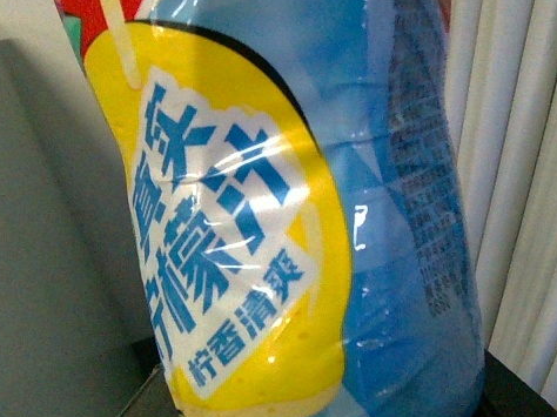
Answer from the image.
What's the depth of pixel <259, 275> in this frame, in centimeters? 6.1 cm.
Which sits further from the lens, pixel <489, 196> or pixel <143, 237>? Pixel <489, 196>.
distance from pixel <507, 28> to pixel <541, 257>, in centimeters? 17.9 cm.
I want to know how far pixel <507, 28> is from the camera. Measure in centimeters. 33.2 cm.
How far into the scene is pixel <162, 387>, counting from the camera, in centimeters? 7.3 cm.
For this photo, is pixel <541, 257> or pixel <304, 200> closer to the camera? Pixel <304, 200>.
